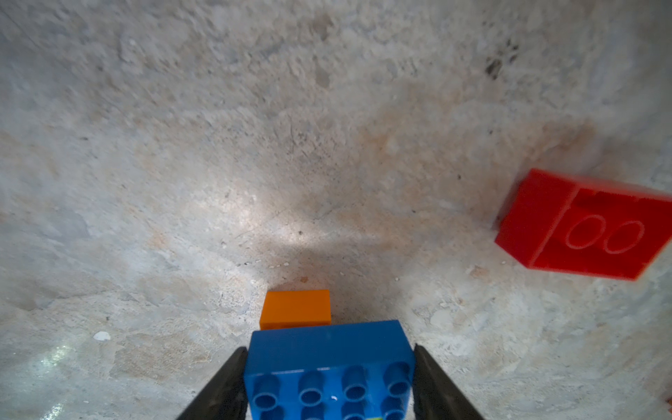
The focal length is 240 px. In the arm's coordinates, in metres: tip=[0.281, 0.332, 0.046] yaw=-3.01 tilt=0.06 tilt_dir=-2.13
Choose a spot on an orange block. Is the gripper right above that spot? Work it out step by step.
Orange block: pixel (295, 309)
Going straight down, the gripper lands at: (327, 356)
Gap right in the image ≈ -0.014 m
Gap up in the image ≈ 0.007 m
Image right, in the arm's axes = (cos(yaw), sin(yaw)) = (cos(-3.01), sin(-3.01)) = (-0.991, -0.131)
Image up, in the arm's axes = (-sin(yaw), cos(yaw)) = (0.131, -0.991)
Move = gap right · image right + gap up · image up = -0.014 · (-0.991, -0.131) + 0.007 · (0.131, -0.991) = (0.015, -0.005) m
Target = tip + move = (0.281, 0.332) + (0.015, -0.005) = (0.296, 0.327) m
Distance to move = √(0.015² + (-0.005)²) = 0.016 m
Lined up (within 0.02 m)? 0.016 < 0.02, so yes
